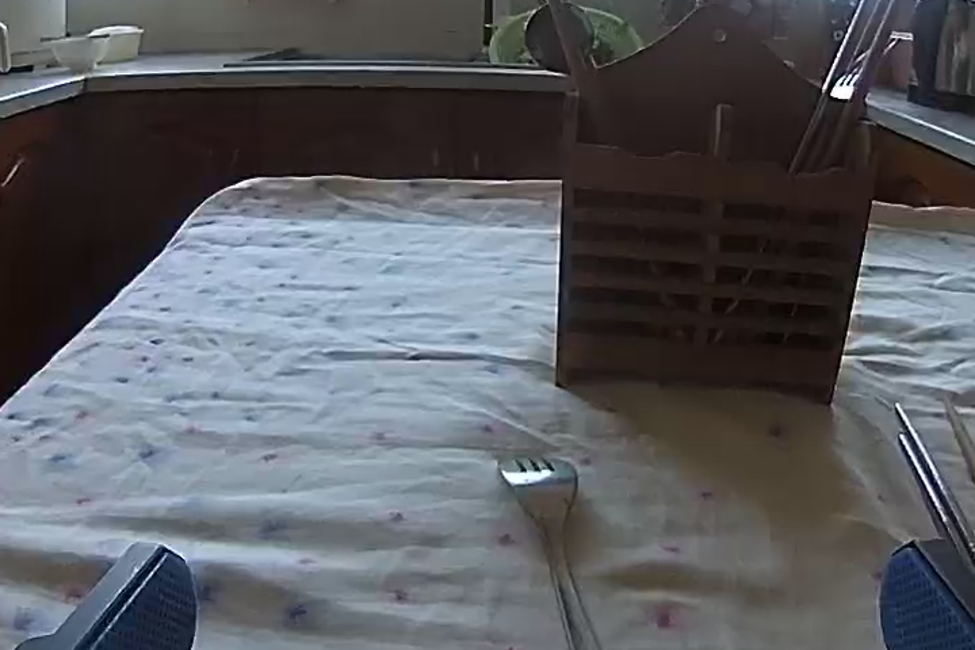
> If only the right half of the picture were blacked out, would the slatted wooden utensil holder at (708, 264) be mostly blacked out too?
yes
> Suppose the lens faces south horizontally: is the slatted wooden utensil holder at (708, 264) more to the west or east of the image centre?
west
